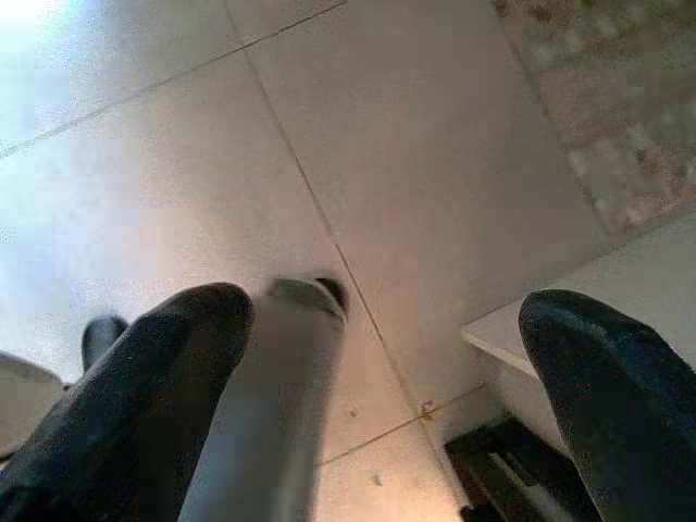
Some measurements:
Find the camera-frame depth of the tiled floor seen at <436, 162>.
about 62.7 cm
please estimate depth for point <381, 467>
about 62.9 cm
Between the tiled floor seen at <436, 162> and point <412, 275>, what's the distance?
about 16.5 cm
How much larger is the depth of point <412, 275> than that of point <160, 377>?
about 56.0 cm
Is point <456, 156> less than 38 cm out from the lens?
no
